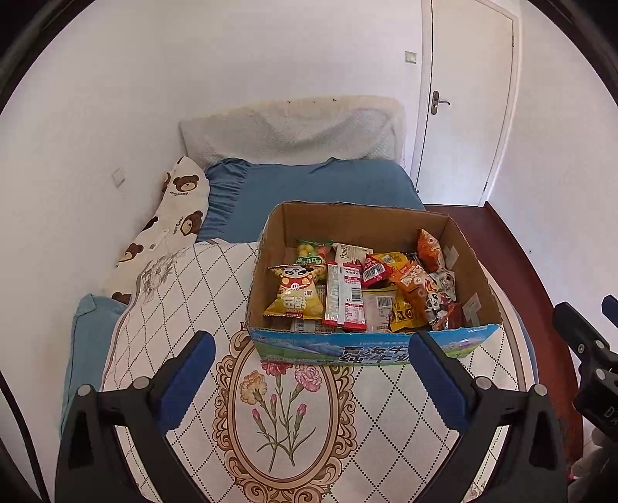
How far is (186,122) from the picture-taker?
128.5cm

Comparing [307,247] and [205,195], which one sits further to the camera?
[205,195]

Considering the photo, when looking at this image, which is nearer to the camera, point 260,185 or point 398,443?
point 398,443

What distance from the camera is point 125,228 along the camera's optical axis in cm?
90.6

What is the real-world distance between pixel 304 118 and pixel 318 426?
155.0 centimetres

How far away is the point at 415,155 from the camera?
1.563 meters

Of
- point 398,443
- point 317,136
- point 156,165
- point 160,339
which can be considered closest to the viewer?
point 398,443

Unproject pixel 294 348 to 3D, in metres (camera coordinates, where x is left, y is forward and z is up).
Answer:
(0.019, 0.263, -0.099)

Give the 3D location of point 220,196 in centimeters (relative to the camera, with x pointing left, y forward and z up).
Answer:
(52.6, 128.9, 38.7)

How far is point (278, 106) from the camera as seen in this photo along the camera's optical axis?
1.268 metres

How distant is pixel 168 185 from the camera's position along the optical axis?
116.0 cm

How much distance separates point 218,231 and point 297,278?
0.905m

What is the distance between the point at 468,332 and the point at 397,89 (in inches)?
63.10

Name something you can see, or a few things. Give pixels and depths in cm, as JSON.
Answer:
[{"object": "orange bag", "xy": [429, 249], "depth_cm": 39.4}, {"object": "open cardboard box", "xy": [359, 216], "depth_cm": 41.3}, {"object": "cream diamond-pattern cover", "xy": [286, 406], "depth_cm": 29.0}, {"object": "blue bed", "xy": [309, 185], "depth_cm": 129.8}, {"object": "bear-print pillow", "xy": [169, 220], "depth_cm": 107.5}, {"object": "yellow panda bag", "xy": [295, 298], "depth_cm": 31.3}]

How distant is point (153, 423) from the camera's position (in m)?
0.046

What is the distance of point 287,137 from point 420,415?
1573 millimetres

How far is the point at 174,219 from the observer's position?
1.083 meters

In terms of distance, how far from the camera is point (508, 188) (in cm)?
146.3
